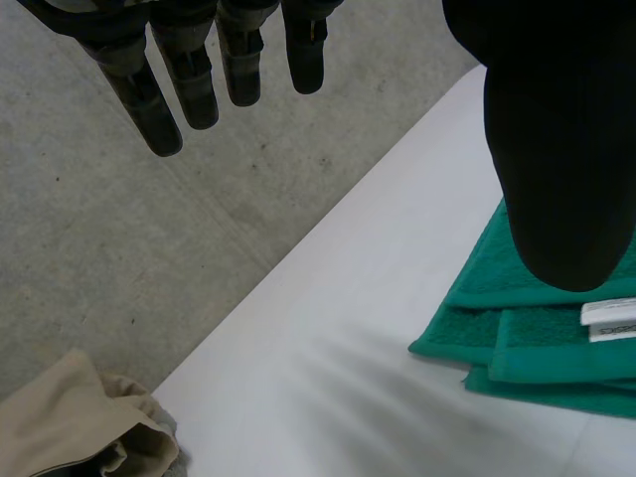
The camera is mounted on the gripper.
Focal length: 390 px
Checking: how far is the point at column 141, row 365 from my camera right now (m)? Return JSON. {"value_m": 0.592}
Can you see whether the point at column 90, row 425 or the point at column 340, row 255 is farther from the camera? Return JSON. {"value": "point at column 340, row 255"}
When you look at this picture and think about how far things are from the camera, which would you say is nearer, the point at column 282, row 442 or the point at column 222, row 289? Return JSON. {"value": "point at column 282, row 442"}
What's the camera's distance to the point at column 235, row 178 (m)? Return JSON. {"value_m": 0.654}
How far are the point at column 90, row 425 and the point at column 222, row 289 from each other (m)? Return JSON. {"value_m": 0.310}
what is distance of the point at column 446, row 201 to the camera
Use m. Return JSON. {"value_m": 0.437}
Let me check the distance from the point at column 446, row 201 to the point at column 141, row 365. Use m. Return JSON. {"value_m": 0.500}
